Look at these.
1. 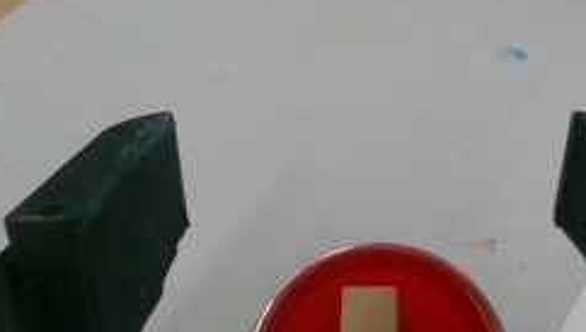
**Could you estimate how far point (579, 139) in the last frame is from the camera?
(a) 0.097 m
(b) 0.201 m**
a

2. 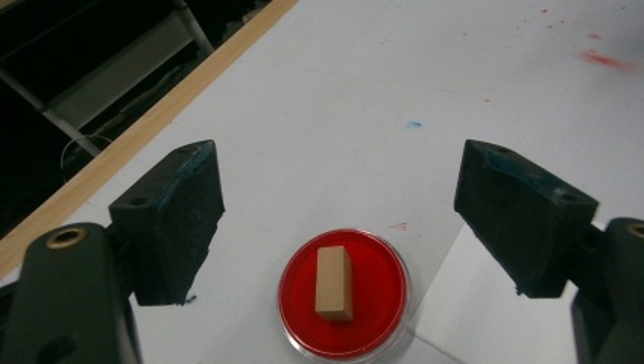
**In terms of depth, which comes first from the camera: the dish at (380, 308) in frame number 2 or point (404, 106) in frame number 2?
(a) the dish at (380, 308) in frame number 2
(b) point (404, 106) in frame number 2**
a

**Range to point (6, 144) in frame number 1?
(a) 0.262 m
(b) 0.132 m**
a

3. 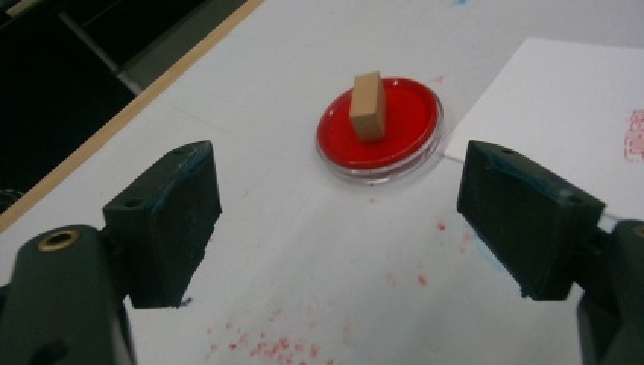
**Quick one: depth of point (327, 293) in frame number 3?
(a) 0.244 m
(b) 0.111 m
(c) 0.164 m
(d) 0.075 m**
c

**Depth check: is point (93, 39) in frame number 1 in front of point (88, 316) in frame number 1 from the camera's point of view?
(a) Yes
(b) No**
b

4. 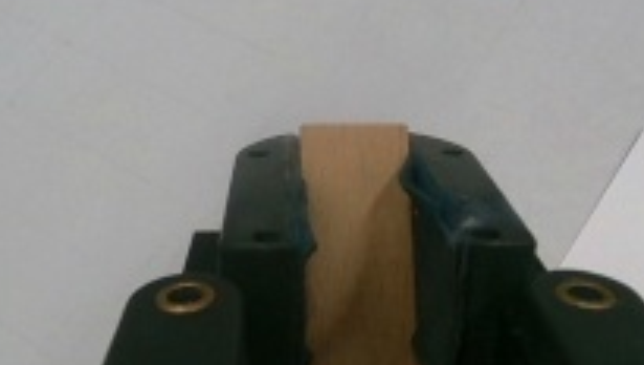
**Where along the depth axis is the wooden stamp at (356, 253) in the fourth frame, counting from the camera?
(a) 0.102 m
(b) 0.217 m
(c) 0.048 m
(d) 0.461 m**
a

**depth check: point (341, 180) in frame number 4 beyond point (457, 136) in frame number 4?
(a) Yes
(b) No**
b

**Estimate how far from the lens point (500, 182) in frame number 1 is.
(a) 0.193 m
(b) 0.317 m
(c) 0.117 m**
a

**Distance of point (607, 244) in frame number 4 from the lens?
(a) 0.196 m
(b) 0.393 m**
a

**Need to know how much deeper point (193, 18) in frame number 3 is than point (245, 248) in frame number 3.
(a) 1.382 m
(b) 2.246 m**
a

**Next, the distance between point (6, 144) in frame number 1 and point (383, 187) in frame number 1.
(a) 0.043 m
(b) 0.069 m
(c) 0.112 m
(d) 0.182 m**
d

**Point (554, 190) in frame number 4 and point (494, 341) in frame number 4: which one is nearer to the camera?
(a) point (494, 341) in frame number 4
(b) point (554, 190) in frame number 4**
a

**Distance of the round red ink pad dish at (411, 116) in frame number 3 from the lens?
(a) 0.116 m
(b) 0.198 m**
b

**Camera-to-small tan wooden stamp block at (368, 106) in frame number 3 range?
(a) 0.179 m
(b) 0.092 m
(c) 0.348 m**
a

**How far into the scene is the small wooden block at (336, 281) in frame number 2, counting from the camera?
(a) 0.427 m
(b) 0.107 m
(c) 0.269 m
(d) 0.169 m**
d

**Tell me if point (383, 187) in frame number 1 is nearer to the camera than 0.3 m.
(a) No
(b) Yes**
b

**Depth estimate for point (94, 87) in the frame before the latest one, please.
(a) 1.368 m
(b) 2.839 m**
a

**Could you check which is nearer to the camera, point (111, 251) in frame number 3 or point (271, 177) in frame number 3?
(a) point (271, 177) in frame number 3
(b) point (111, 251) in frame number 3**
b

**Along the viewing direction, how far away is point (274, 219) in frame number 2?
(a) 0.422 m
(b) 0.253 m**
b

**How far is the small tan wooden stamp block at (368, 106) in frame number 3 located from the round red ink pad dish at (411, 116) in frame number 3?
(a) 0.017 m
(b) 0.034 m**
b

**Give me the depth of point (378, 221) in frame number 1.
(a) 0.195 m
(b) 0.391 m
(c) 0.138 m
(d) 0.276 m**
a

